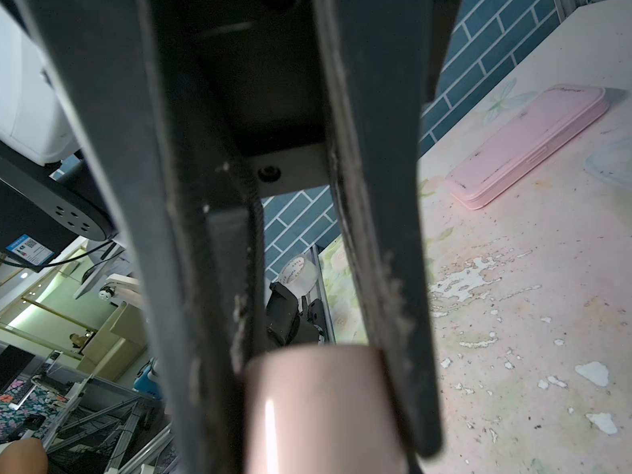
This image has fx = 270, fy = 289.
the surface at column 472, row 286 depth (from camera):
14 inches
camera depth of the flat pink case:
15 inches
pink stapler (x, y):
pink stapler not visible
